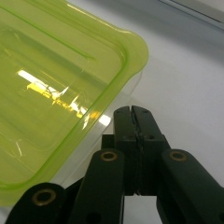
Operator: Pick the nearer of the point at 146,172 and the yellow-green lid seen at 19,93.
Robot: the point at 146,172
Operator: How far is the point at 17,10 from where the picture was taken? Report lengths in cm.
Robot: 19.7 cm
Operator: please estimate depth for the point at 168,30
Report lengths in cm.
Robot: 18.7 cm
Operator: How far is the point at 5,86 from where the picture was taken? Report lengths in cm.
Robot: 16.5 cm
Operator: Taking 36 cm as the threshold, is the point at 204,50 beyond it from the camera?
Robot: no
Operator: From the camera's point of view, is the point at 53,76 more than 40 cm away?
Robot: no
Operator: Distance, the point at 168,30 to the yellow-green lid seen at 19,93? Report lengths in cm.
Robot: 14.3 cm
